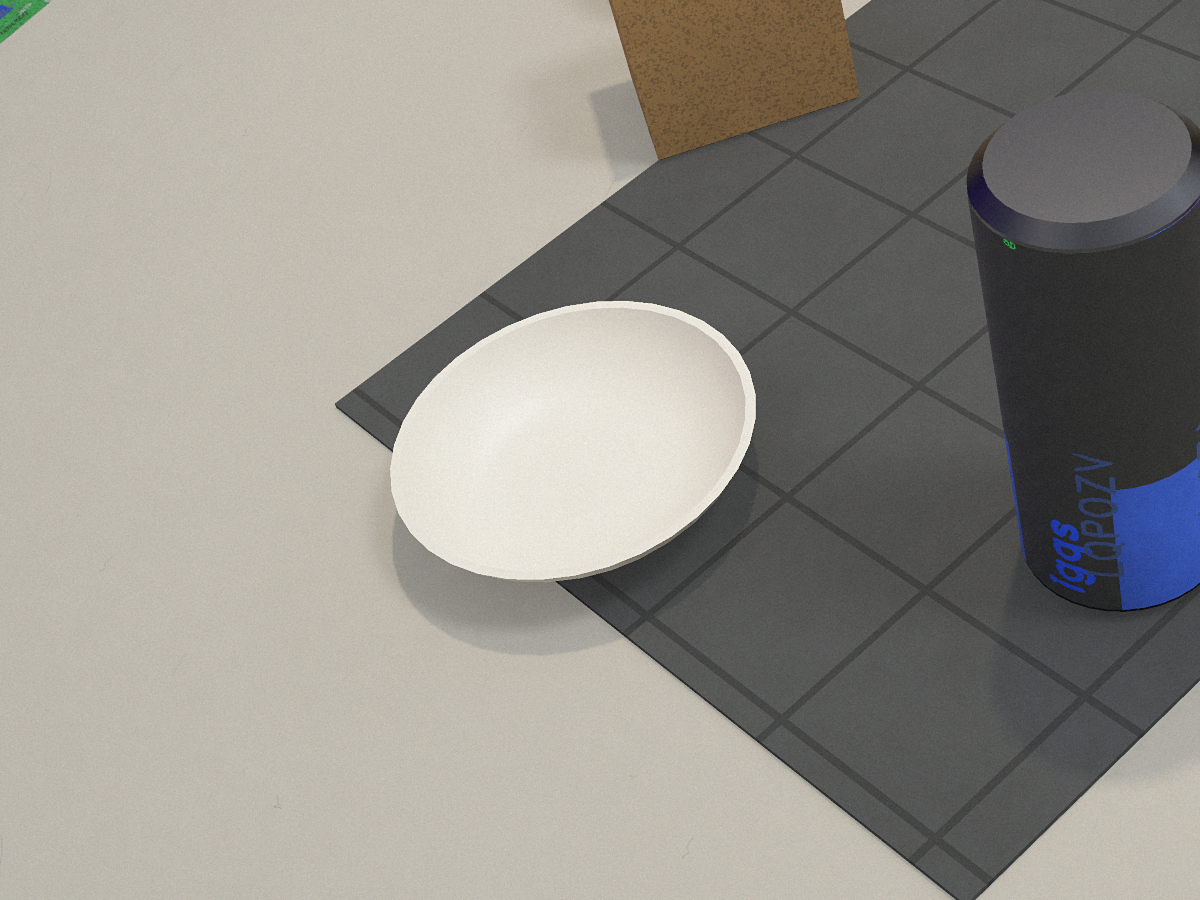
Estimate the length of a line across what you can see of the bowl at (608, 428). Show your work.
Physical size ≈ 11.0 cm
Opposite edges: (398, 512), (749, 372)
Size in the image = √((749 − 398)² + (512 − 372)²) = 378 px
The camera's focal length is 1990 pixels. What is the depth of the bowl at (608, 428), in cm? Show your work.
Distance from the camera = focal length × physical size ÷ size in the image = 1990 × 11.0 ÷ 378 = 57.9 cm
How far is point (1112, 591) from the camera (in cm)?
50.7
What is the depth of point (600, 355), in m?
0.618
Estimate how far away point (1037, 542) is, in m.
0.511
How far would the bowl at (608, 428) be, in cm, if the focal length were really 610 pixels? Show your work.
Distance from the camera = focal length × physical size ÷ size in the image = 610 × 11.0 ÷ 378 = 17.8 cm
